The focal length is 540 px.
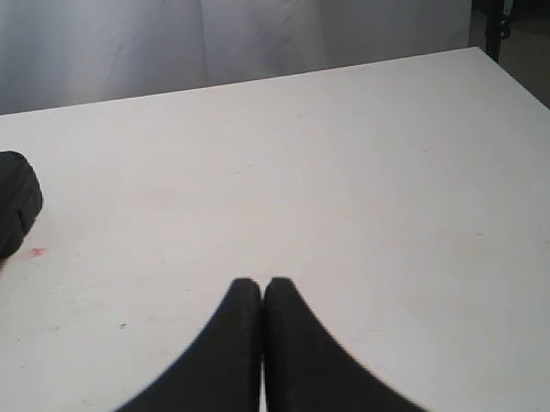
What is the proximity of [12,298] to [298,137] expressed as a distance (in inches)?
11.71

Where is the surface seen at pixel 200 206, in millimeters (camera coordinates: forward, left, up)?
(469, 65, 0)

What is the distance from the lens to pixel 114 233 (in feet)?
1.475

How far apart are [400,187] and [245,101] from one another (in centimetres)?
24.1

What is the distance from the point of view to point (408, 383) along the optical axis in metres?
0.311

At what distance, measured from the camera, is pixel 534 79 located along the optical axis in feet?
6.889

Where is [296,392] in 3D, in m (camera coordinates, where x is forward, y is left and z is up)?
(0.072, -0.003, -0.024)

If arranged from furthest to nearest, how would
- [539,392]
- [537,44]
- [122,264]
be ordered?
[537,44], [122,264], [539,392]

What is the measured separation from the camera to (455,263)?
38.4 cm

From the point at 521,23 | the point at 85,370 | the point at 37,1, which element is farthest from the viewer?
the point at 521,23

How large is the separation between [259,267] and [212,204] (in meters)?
0.093

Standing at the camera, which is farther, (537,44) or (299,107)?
(537,44)

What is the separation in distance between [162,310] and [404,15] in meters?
0.606

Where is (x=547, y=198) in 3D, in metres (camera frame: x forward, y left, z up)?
(0.432, -0.210, 0.006)

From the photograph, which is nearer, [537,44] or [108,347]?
[108,347]

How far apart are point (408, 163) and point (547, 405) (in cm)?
24.4

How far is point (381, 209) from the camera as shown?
1.444ft

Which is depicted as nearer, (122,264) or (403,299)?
(403,299)

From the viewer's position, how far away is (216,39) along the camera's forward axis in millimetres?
784

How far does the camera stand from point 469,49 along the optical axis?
2.231ft

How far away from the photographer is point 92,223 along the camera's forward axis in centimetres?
46.3

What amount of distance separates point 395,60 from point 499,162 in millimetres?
247

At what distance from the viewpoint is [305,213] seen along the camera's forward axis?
0.445 metres
